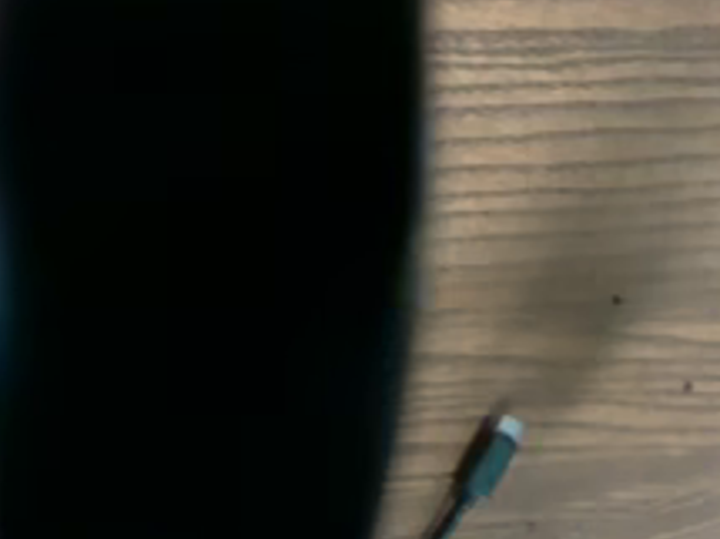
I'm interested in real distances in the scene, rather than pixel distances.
Distance between point 416,88 and point 500,299 please
No need to be exact.
Answer:
8 cm.
Give the depth of point 416,88 relative to the camera. No need to be exact.
Answer:
29 cm.
Quick one: depth of point 718,356? No need to be exact.
Answer:
43 cm.
Tell me the distance from the camera to point 570,373. No need to be exact.
Answer:
38 cm.
Camera distance of point 500,299? No need to be exact.
Answer:
35 cm.
What distance is there between point 390,467 and point 537,199? No need to be exact.
Answer:
9 cm.
